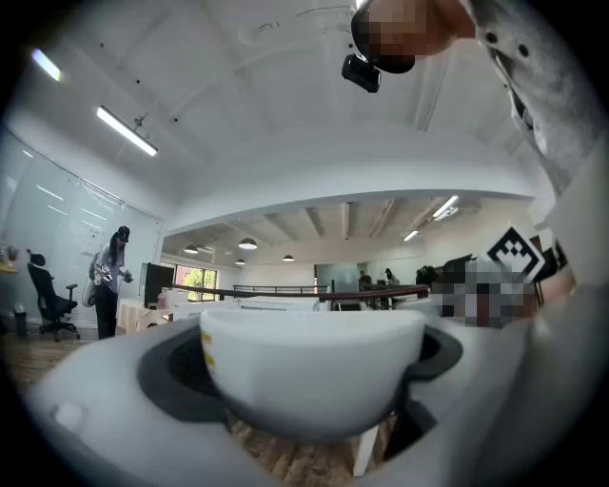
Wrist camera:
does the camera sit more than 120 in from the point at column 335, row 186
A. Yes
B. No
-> B. No
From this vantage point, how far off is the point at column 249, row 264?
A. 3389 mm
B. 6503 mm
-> B. 6503 mm
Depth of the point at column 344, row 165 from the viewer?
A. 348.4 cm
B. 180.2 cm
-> B. 180.2 cm
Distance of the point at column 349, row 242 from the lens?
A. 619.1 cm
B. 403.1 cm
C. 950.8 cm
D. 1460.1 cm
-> A. 619.1 cm
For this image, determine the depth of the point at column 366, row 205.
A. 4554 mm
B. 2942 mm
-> A. 4554 mm
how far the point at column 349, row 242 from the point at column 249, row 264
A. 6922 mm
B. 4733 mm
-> B. 4733 mm
